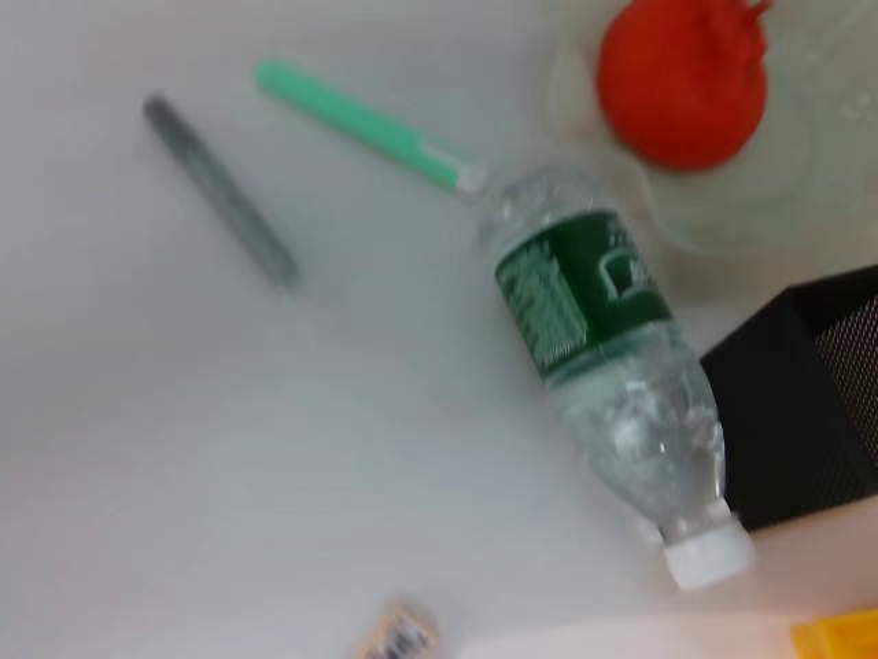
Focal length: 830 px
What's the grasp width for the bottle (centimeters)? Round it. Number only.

5

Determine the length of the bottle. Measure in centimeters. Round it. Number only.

21

